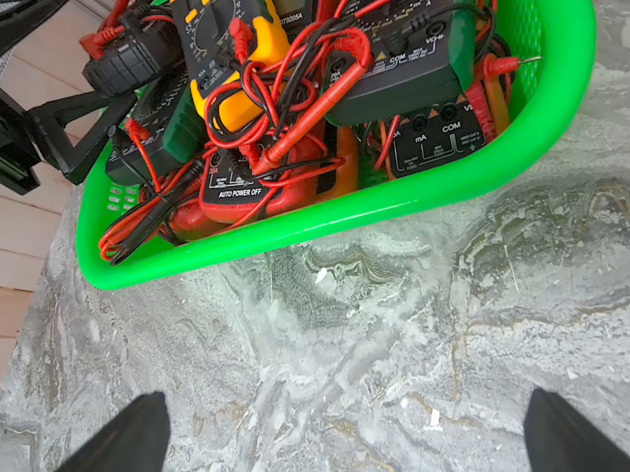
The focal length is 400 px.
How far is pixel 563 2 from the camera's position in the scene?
148mm

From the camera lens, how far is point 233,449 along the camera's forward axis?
325 mm

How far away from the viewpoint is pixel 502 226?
0.783ft

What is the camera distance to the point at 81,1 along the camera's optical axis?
64.3 centimetres

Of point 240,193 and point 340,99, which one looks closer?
point 340,99

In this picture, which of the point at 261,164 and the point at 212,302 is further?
the point at 212,302

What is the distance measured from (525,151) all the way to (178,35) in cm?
25.6

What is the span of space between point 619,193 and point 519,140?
10.2 centimetres

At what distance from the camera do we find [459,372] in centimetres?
23.7

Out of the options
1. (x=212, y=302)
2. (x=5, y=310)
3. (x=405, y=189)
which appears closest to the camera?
(x=405, y=189)

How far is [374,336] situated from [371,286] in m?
0.032

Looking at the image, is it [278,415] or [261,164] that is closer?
[261,164]

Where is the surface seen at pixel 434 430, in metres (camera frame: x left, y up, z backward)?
(-0.071, -0.105, -0.239)

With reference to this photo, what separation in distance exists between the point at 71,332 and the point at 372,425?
1.346 feet

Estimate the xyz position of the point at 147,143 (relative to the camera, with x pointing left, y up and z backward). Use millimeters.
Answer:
(117, 63, -287)

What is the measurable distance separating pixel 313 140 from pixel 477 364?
0.158 metres

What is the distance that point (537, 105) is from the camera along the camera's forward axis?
149mm

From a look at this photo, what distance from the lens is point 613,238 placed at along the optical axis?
20.2 centimetres

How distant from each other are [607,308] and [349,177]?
164 millimetres

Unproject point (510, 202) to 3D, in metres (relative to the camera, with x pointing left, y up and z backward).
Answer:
(-0.123, 0.020, -0.239)

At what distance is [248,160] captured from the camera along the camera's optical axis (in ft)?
0.800

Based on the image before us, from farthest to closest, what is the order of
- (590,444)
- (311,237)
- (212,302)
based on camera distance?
(212,302) > (311,237) > (590,444)

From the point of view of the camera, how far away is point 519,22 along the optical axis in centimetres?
18.5
